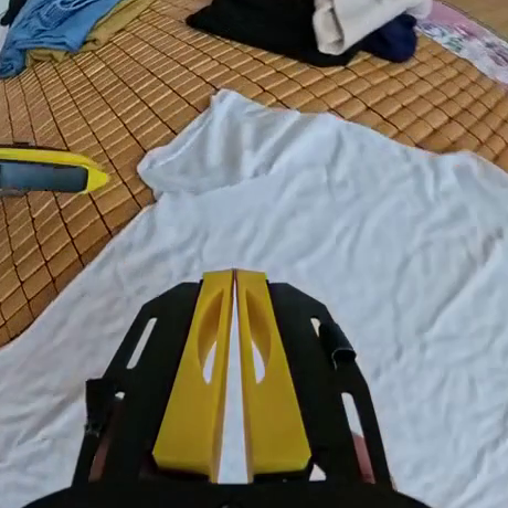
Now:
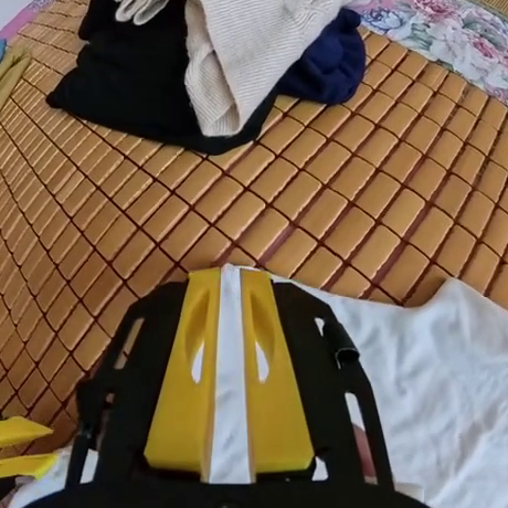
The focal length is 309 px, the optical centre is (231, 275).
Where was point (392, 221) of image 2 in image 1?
[429, 120]
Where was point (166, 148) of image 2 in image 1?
[286, 58]
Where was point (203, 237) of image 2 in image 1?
[311, 102]
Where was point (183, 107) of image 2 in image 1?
[305, 35]
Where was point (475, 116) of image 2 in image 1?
[484, 89]
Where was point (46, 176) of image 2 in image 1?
[183, 60]
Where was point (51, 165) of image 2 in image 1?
[186, 55]
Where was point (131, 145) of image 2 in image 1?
[259, 53]
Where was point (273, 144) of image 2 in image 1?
[356, 71]
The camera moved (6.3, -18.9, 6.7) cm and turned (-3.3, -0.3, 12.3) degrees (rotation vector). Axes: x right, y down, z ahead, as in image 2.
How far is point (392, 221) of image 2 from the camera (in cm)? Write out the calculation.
In image 1: (429, 120)
Lens distortion: too large to triangulate
Estimated depth ≈ 19.3 cm
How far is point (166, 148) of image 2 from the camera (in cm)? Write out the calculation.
In image 1: (286, 58)
Lens distortion: too large to triangulate
Estimated depth ≈ 24.7 cm
